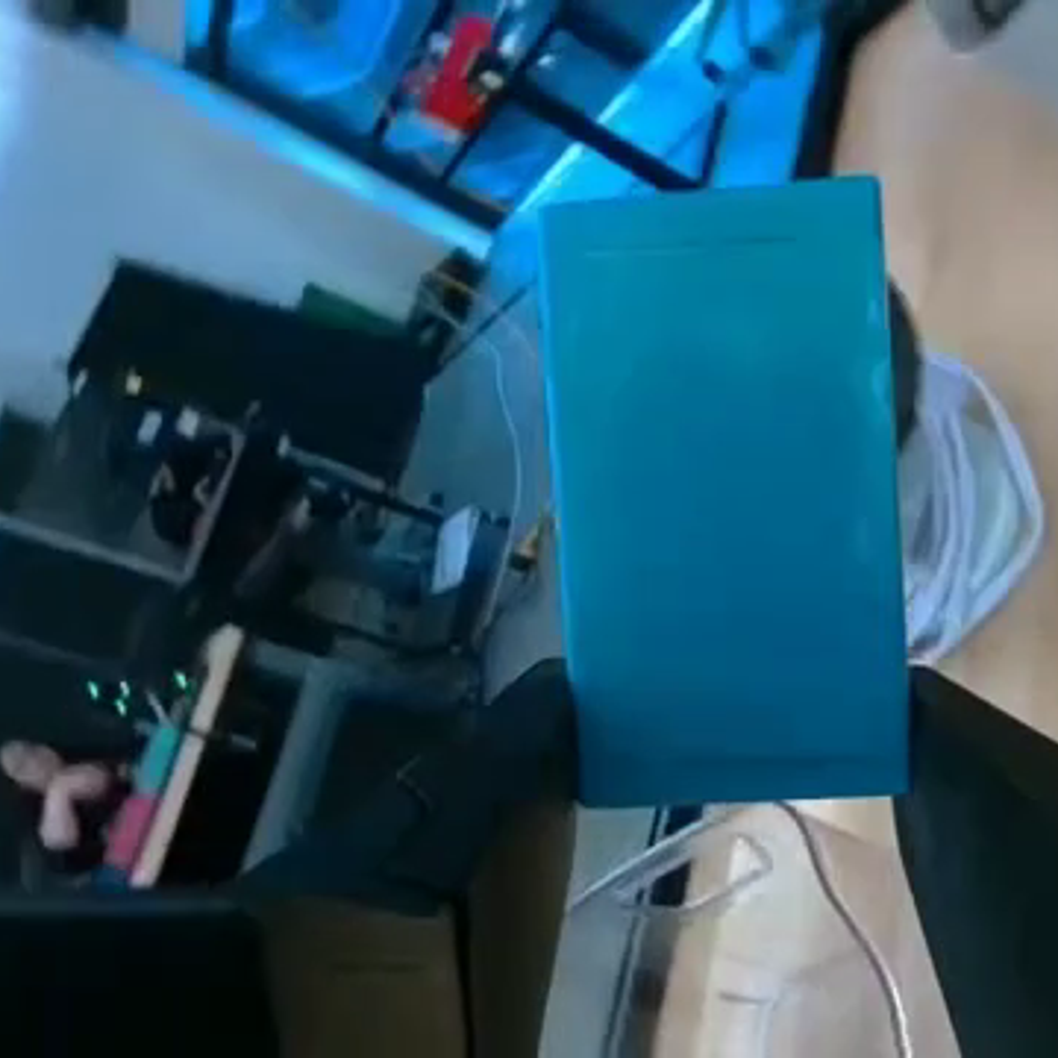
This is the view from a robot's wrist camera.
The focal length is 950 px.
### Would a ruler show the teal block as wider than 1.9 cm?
yes

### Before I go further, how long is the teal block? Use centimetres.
approximately 6.0 cm

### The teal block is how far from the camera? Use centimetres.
approximately 9.4 cm

